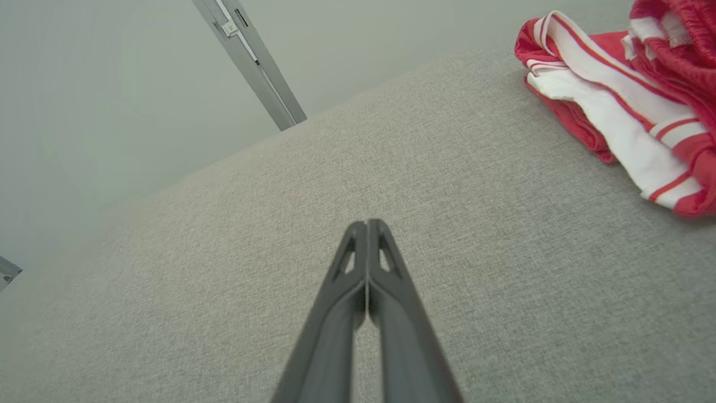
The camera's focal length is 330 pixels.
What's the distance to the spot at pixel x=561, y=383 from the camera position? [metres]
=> Its depth is about 0.139m.
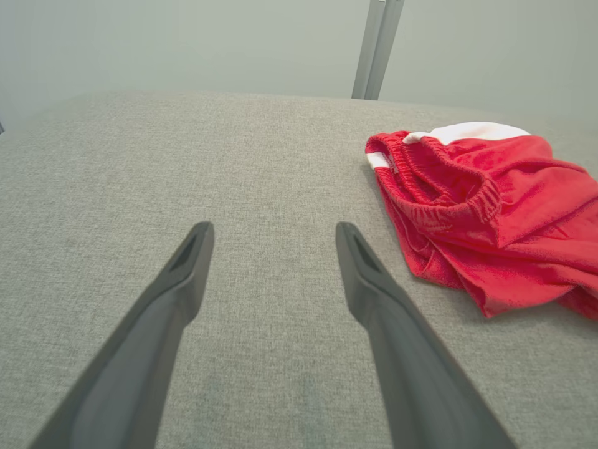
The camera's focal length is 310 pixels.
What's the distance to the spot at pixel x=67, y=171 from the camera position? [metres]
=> Its depth is about 0.244m.
